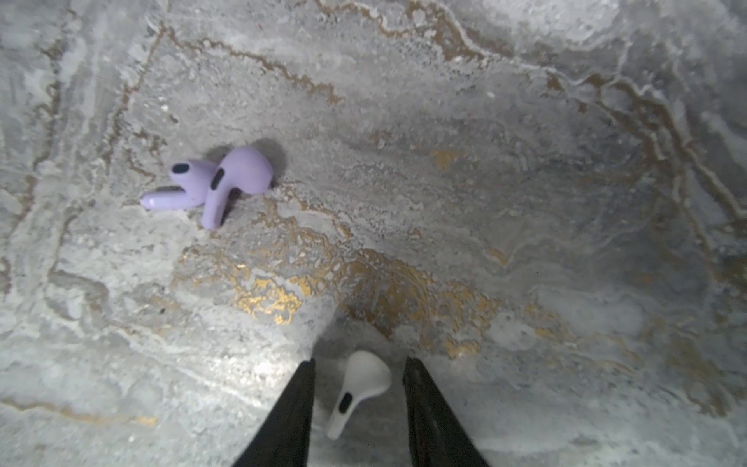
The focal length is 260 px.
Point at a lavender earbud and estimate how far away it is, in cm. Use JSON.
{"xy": [245, 169], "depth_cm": 8.8}
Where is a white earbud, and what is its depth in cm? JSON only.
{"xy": [367, 381], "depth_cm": 9.3}
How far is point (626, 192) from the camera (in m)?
0.094
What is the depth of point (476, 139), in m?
0.096
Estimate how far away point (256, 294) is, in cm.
9.9
